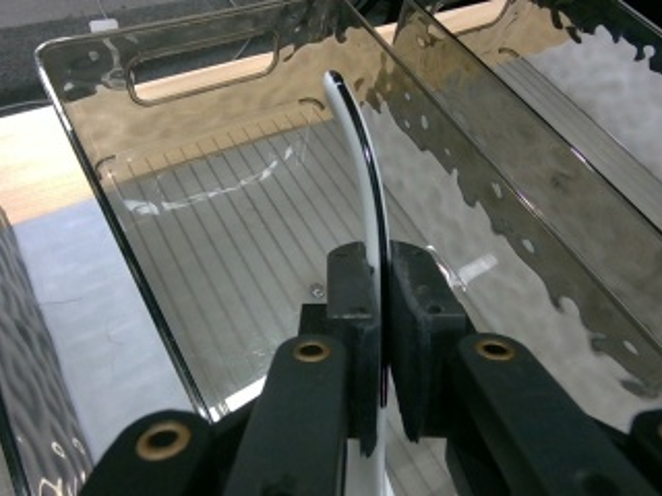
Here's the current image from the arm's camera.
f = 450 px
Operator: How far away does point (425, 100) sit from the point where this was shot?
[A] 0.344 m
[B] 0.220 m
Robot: [B]
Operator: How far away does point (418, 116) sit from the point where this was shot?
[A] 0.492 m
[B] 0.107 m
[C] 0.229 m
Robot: [C]
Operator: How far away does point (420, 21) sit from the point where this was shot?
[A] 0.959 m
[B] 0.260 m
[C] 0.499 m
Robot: [B]
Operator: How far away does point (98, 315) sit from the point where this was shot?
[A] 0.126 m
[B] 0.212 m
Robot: [B]
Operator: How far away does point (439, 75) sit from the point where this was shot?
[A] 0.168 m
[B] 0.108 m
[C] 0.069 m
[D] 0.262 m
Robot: [D]
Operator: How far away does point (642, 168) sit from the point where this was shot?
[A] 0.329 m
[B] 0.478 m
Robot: [A]
